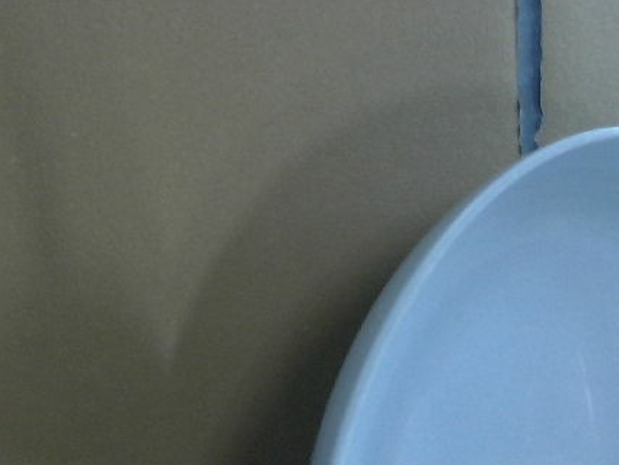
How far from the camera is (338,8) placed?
0.170m

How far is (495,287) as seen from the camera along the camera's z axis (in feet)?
0.637

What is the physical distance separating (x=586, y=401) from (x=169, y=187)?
0.145 metres

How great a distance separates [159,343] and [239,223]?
0.109 feet

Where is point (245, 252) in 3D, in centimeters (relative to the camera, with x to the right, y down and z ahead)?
(-1.5, 0.5, 16.1)

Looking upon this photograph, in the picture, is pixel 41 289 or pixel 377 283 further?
pixel 377 283

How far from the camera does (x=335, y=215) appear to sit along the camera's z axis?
6.79 inches

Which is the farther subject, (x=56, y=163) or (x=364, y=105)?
(x=364, y=105)

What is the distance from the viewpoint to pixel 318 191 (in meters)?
0.170

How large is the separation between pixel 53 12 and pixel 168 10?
2.5cm

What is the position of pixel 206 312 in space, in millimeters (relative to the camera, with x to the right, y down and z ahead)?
(-24, 19, 158)

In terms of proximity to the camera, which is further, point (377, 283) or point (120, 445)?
point (377, 283)

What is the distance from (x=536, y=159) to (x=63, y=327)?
13.3 cm

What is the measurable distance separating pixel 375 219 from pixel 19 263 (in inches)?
3.46

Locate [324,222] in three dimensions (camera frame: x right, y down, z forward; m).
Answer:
(0.004, -0.003, 0.171)

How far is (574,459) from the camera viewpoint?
0.213 m

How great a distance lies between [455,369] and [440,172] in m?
0.053

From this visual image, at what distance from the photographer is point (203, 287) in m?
0.157

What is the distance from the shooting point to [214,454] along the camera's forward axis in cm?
16.0

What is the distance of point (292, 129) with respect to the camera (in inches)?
6.52

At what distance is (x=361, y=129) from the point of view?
0.574ft
